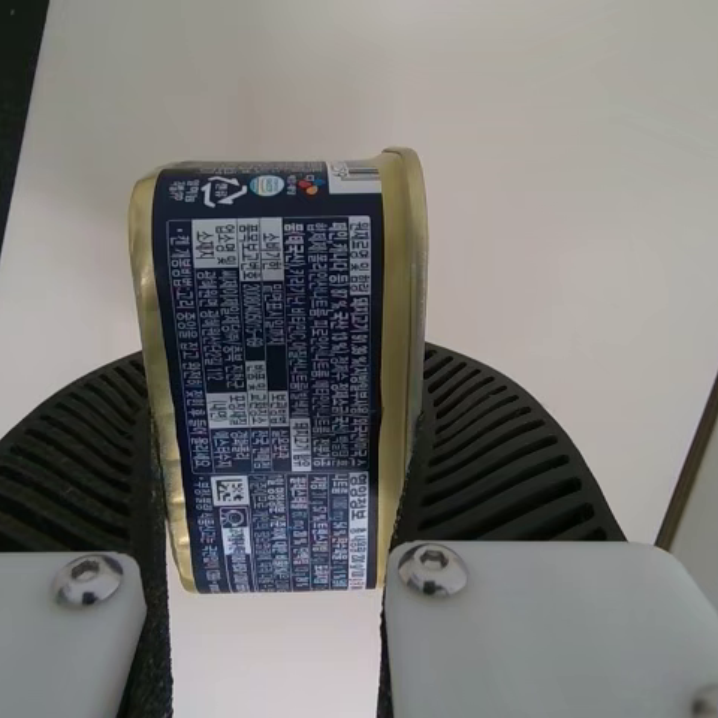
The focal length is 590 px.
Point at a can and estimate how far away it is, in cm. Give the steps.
Position in the image: (278, 269)
Edges: (148, 384), (421, 365)
Apparent size = √((421 - 148)² + (384 - 365)²) = 274 px
Actual size ≈ 4.6 cm
Distance from the camera = focal length × actual size / apparent size = 590 × 4.6 / 274 = 9.9 cm
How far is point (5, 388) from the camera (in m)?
0.200
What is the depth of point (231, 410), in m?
0.100
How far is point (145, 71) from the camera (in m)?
0.190
